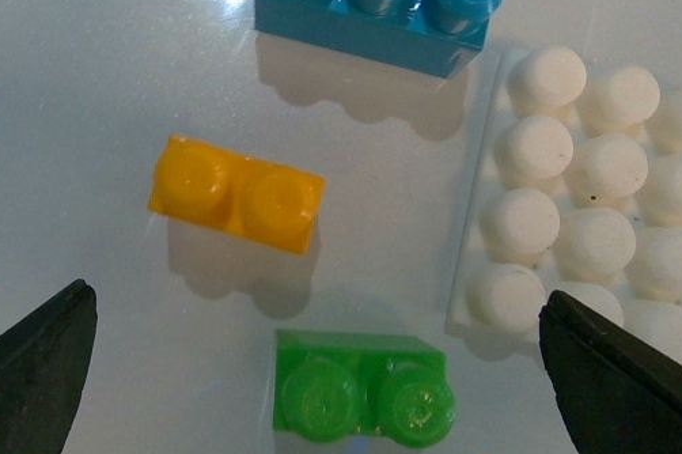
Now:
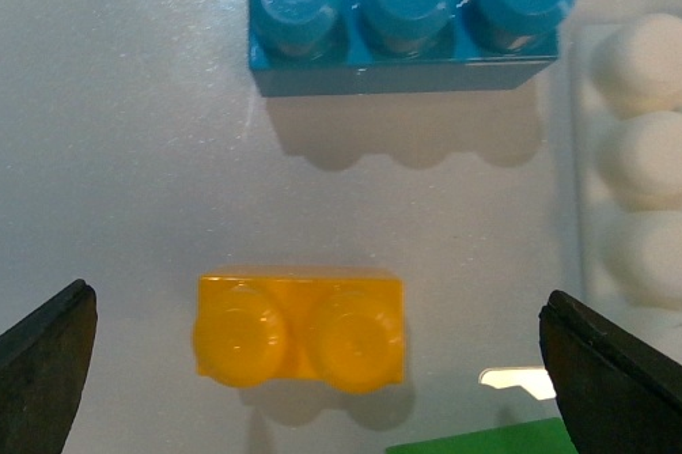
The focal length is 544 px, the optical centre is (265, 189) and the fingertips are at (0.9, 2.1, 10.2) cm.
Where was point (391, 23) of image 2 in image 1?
out of view
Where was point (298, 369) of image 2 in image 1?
[228, 221]
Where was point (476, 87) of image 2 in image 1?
[420, 68]
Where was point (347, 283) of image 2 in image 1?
[283, 168]
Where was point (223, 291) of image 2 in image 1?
[189, 144]
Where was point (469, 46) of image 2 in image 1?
[421, 22]
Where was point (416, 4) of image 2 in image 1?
out of view
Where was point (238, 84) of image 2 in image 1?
[239, 14]
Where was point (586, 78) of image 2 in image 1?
[503, 84]
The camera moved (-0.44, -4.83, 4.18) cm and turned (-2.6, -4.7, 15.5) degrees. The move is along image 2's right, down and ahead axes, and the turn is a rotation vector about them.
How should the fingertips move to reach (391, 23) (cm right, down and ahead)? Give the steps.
Same point in image 1: out of view, so can't triangulate
Estimated depth ~ 14.9 cm
Right of the camera = (x - centre x) * depth / focal length = (391 - 265) * 14.9 / 544 = 3.5 cm
Down from the camera = (y - centre y) * depth / focal length = (23 - 189) * 14.9 / 544 = -4.5 cm
Offset = (right, down, depth) - fingertips = (3.5, -4.5, 14.9) - (0.9, 2.1, 10.2) = (2.6, -6.6, 4.7) cm
Between the fingers? no
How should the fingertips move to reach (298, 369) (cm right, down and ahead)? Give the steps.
Same point in image 1: (228, 221)
Lens distortion: small
Without the rotation = (228, 221) rotated by (2.6, 4.7, -15.5) degrees = (279, 199)
Parallax in y = 199 - 369 = -170 px
Pixels from centre = 199 - 189 = 10 px
Depth = (focal length * move down - pixels from centre * move ahead) / parallax = (544 * (-4.83) - 10 * 4.18) / (-170) = (-2627.52 - 41.8) / (-170) = -2669.32 / (-170) = 15.7 cm
Right of the camera = (x - centre x) * depth / focal length = (298 - 265) * 15.7 / 544 = 1.0 cm
Down from the camera = (y - centre y) * depth / focal length = (369 - 189) * 15.7 / 544 = 5.2 cm
Offset = (right, down, depth) - fingertips = (1.0, 5.2, 15.7) - (0.9, 2.1, 10.2) = (0.1, 3.1, 5.5) cm
Between the fingers? no
